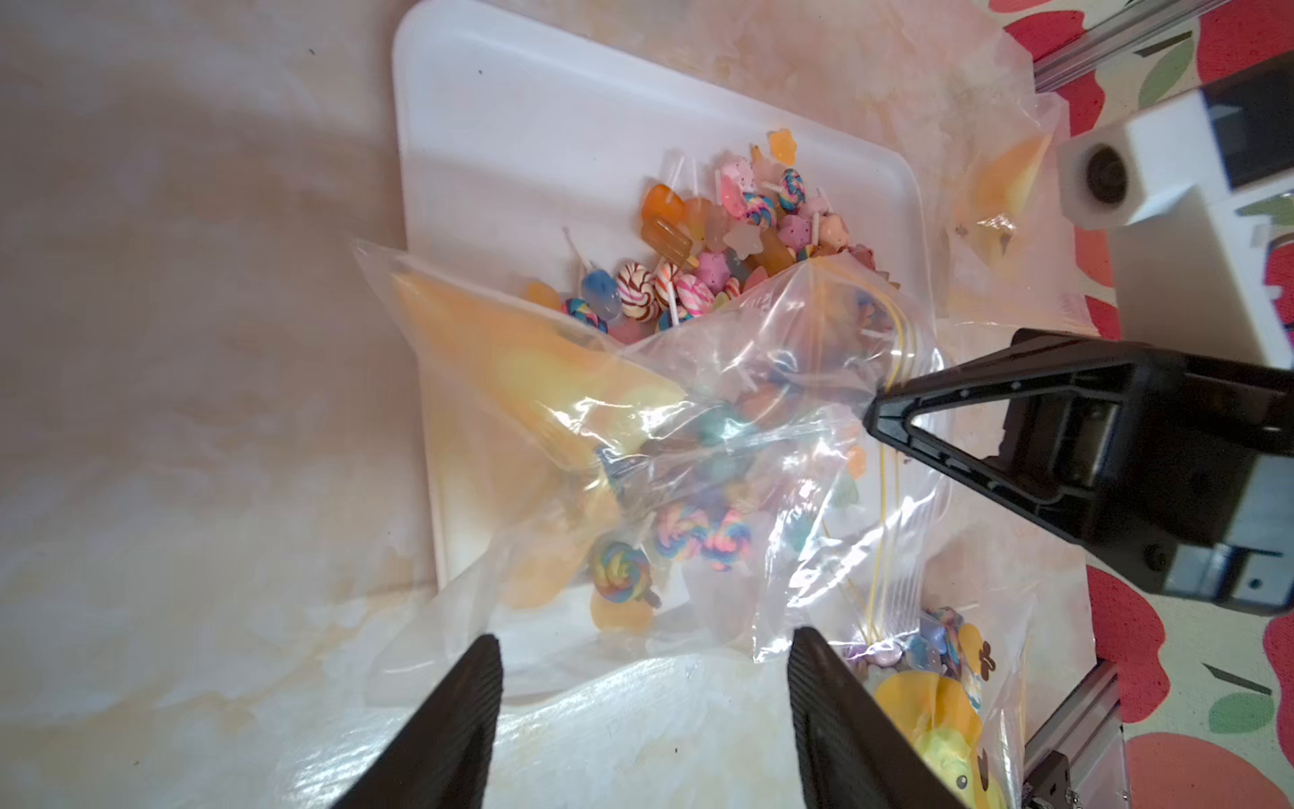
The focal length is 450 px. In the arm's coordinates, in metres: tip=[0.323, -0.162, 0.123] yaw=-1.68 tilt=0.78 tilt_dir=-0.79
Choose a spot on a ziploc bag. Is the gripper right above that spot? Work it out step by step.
Ziploc bag: pixel (721, 501)
Spot straight below the gripper: (502, 556)
Error right in the image ~ 0.069 m
Error up in the image ~ 0.022 m
Image right, in the arm's axes = (cos(yaw), sin(yaw)) = (cos(-1.68), sin(-1.68)) = (-0.109, -0.994)
Image up, in the arm's axes = (-sin(yaw), cos(yaw)) = (0.994, -0.109)
Move = error right * image right + error up * image up = 0.069 * (-0.109, -0.994) + 0.022 * (0.994, -0.109) = (0.014, -0.071) m
New position = tip + move = (0.323, -0.162) + (0.014, -0.071) = (0.337, -0.233) m
Distance to move = sqrt(0.014**2 + (-0.071)**2) = 0.072 m
Lined up (within 0.02 m)? 0.072 >= 0.02, so no
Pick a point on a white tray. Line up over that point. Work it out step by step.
White tray: pixel (541, 122)
Spot straight below the gripper: (502, 556)
Error right in the image ~ 0.012 m
Error up in the image ~ 0.181 m
Image right, in the arm's axes = (cos(yaw), sin(yaw)) = (cos(-1.68), sin(-1.68)) = (-0.109, -0.994)
Image up, in the arm's axes = (-sin(yaw), cos(yaw)) = (0.994, -0.109)
Move = error right * image right + error up * image up = 0.012 * (-0.109, -0.994) + 0.181 * (0.994, -0.109) = (0.179, -0.032) m
New position = tip + move = (0.323, -0.162) + (0.179, -0.032) = (0.502, -0.194) m
Distance to move = sqrt(0.179**2 + (-0.032)**2) = 0.182 m
Lined up to begin with (within 0.02 m)? 0.182 >= 0.02, so no
